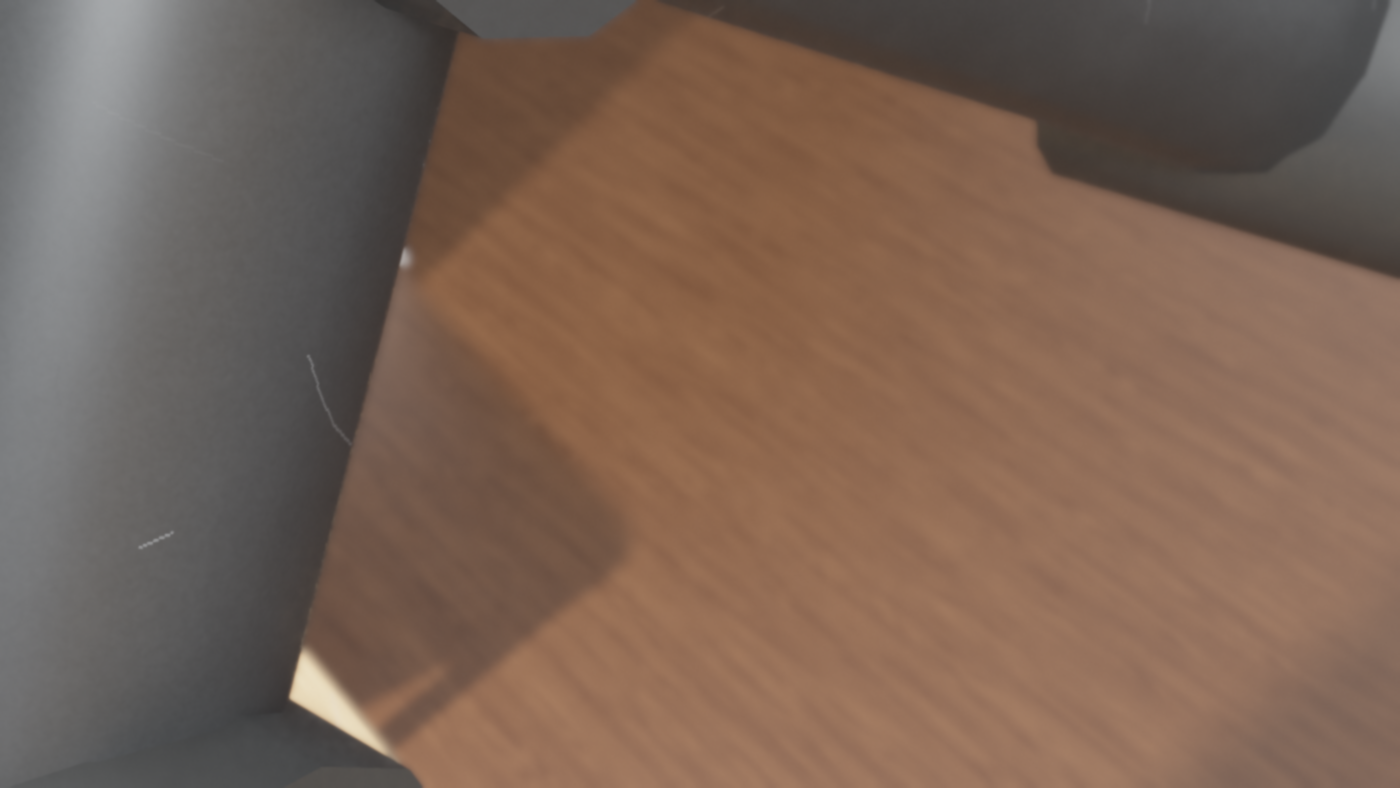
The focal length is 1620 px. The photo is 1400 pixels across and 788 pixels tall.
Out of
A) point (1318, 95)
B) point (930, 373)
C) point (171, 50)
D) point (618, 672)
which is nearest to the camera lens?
point (171, 50)

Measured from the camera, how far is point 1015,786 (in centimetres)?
148.1

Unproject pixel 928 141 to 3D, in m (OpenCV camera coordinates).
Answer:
(0.324, -0.358, 2.290)

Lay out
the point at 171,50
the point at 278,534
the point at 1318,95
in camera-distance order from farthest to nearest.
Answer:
the point at 1318,95 → the point at 278,534 → the point at 171,50

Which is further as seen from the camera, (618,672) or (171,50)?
(618,672)

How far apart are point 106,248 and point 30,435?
0.019 meters

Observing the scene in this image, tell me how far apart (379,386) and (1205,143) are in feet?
5.644

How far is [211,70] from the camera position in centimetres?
14.9

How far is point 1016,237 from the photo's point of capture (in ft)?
6.924

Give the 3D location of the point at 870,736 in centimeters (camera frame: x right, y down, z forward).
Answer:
(16.1, 32.4, 152.9)

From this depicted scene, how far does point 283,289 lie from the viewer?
0.526 ft

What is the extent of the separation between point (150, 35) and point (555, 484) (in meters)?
1.666

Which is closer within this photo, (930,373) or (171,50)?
(171,50)

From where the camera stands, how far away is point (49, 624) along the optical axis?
0.521 feet

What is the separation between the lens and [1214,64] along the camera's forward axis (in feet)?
0.863

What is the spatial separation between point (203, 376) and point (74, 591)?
0.081ft

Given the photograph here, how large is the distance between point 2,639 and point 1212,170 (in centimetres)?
23.8

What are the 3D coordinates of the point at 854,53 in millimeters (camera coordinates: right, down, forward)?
(22, -50, 235)

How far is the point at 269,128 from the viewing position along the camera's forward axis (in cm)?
15.3

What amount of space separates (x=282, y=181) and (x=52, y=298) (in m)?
0.024

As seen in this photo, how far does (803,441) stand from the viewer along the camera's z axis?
1.838 m

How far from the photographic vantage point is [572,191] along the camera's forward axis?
2.235 metres
